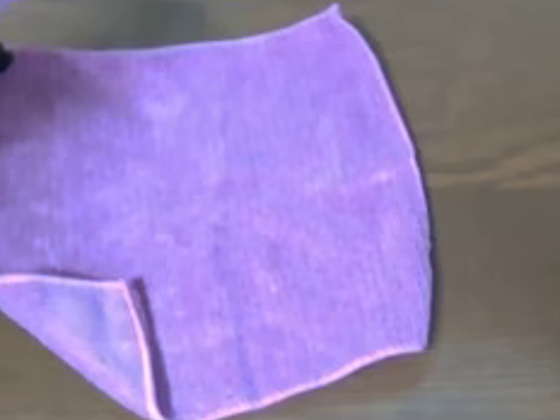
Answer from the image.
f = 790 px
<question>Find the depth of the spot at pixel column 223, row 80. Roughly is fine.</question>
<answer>61 cm</answer>
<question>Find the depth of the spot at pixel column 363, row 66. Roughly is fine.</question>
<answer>59 cm</answer>
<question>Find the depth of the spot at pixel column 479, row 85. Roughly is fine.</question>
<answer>56 cm</answer>
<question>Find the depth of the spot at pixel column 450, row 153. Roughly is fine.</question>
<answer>54 cm</answer>
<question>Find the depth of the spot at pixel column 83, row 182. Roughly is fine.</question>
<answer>58 cm</answer>
